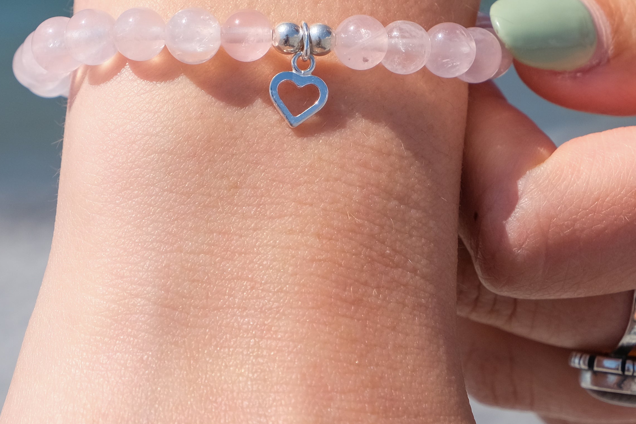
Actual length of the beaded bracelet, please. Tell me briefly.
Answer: That's around 6.2 cm.
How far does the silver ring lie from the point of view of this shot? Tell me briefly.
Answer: Close to 24.9 cm.
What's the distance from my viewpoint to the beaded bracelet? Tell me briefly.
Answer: The camera is 20.7 cm from the beaded bracelet.
